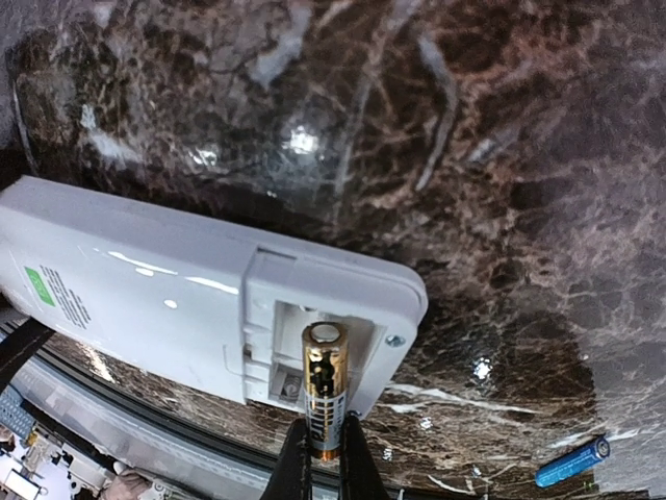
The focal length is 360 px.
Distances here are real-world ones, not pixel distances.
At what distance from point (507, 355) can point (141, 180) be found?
0.10 metres

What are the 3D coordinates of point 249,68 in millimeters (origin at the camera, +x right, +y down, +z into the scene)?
(-12, -30, 52)

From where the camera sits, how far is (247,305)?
0.07 m

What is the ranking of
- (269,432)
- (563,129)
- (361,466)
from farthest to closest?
(269,432) → (361,466) → (563,129)

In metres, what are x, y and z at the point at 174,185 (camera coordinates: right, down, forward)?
(-0.032, -0.014, 0.072)

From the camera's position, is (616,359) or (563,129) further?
(616,359)

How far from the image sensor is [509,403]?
3.81 inches

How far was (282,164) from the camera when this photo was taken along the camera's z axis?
0.206 ft

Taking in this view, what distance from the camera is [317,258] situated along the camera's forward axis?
0.221 feet

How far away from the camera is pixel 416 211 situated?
0.06m

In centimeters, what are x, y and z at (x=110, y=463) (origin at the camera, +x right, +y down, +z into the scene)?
(-53.1, 53.0, 67.3)

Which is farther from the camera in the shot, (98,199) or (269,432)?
(269,432)

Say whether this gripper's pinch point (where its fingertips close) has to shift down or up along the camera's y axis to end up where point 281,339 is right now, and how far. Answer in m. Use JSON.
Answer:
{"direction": "up", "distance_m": 0.032}

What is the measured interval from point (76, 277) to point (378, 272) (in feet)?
0.23

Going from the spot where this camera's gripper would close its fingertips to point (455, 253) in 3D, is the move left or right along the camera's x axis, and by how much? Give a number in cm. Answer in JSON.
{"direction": "right", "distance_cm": 2.5}

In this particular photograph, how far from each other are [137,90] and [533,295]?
0.09 meters

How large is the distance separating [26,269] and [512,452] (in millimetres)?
189

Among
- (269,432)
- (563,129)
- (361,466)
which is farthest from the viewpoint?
(269,432)

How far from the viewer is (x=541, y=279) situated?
2.54 inches

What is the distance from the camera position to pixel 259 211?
0.07 m

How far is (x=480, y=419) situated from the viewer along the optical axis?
0.11 m

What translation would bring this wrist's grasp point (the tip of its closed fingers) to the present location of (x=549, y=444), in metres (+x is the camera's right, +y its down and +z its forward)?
(0.093, 0.028, 0.018)

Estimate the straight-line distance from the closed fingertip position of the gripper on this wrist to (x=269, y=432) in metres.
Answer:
0.08

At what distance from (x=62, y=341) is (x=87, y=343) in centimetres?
10.8

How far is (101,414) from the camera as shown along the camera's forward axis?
0.25m

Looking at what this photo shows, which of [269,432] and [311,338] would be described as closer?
[311,338]

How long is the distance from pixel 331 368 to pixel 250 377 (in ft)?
0.08
